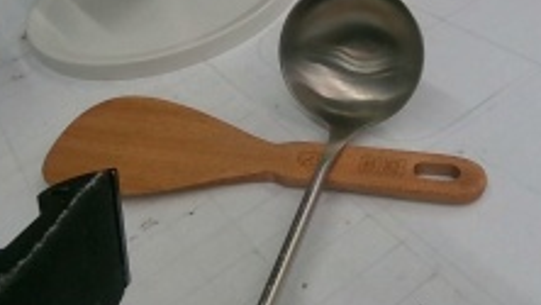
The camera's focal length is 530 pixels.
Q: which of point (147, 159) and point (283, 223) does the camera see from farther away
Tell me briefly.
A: Point (147, 159), it's more distant.
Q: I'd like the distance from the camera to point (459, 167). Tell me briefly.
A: Roughly 22.8 centimeters from the viewpoint.
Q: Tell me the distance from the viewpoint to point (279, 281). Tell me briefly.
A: I'd say 19.7 centimeters.
